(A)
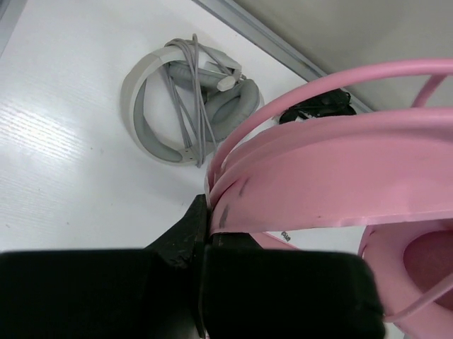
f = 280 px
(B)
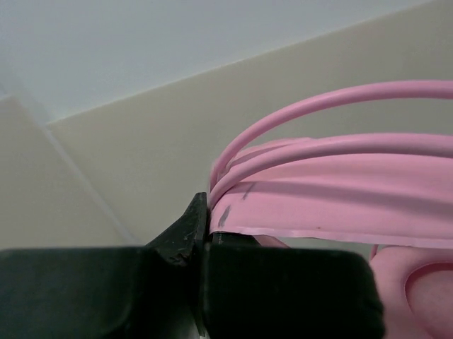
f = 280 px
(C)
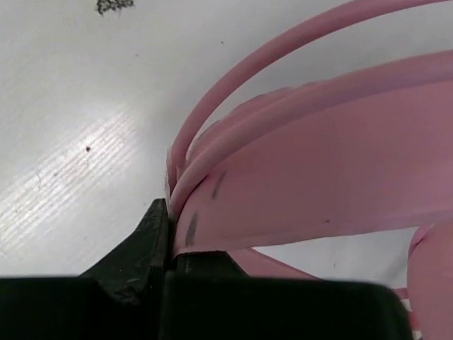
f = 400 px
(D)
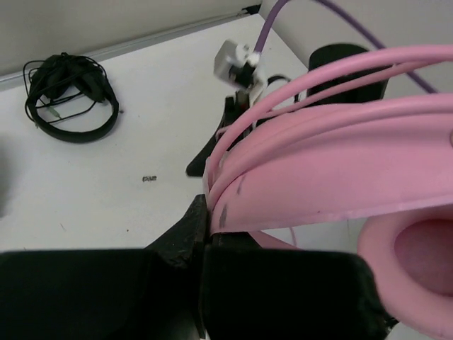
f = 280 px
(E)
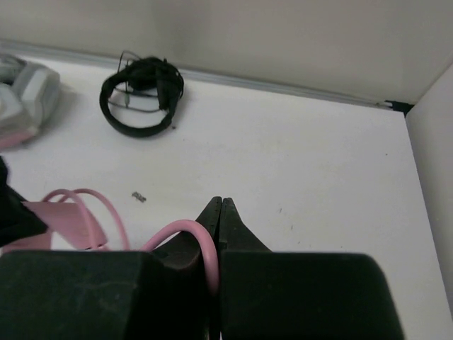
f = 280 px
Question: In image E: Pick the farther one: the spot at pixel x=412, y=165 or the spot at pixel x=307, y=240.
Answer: spot at pixel x=412, y=165

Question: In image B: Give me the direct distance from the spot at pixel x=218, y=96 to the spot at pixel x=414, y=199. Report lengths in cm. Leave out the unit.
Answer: 43.3

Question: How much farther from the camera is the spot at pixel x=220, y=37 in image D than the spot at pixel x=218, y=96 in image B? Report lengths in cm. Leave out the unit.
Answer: 28.8

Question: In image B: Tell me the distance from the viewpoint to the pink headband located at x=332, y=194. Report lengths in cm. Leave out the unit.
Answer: 8.9

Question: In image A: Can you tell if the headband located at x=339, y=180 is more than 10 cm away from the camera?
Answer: no

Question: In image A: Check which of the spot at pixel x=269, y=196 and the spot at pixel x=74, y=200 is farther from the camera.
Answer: spot at pixel x=74, y=200

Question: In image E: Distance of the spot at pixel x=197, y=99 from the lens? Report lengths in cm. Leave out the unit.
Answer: 63.9

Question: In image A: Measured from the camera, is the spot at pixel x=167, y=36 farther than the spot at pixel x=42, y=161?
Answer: yes

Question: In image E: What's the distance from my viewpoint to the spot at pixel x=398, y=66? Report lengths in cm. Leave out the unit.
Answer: 59.6

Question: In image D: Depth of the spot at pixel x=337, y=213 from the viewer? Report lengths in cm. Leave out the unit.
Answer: 8.2

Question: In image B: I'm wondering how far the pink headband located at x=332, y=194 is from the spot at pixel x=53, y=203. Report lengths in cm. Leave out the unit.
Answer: 71.0

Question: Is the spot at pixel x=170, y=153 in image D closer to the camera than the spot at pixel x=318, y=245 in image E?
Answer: no

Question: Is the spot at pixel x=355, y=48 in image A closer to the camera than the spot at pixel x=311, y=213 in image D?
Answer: no

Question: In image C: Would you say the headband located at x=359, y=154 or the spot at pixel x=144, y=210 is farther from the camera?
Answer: spot at pixel x=144, y=210

